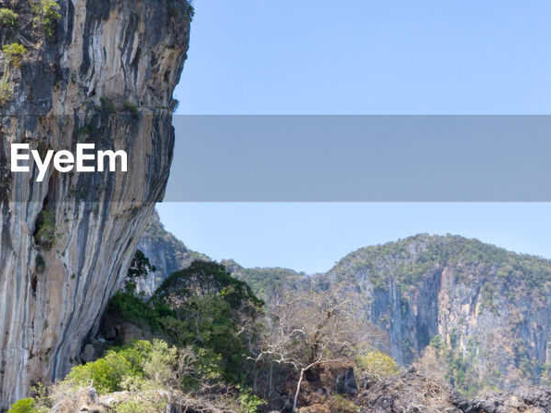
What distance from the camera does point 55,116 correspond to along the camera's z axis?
2661 centimetres

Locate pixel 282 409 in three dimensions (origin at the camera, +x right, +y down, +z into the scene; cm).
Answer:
(21, 744, 3240)

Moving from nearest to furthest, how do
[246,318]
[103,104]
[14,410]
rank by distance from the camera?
[14,410] → [103,104] → [246,318]

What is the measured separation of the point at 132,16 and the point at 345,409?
1649 centimetres

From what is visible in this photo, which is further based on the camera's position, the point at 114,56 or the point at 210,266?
the point at 210,266

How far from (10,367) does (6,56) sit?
379 inches

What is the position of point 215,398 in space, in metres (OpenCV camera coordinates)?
(-1.96, 6.15, 28.00)

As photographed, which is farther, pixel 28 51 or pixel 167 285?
pixel 167 285

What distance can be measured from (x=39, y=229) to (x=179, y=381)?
6440mm

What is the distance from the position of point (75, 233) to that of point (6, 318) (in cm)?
359

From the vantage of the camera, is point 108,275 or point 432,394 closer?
point 108,275

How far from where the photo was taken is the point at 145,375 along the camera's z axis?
25.8 meters

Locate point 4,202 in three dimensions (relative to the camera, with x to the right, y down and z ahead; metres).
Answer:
(-8.30, -0.10, 25.67)

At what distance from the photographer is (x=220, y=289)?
1411 inches

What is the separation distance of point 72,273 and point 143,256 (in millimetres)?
10434

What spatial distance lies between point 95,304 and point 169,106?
7.81 metres

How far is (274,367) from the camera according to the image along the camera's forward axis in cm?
3318

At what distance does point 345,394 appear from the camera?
34756 millimetres

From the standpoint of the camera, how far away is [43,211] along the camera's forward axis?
2683 centimetres

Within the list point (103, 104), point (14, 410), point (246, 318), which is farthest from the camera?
point (246, 318)

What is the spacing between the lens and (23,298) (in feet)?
85.5

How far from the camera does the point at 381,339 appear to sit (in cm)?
4236

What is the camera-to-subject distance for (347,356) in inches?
1401
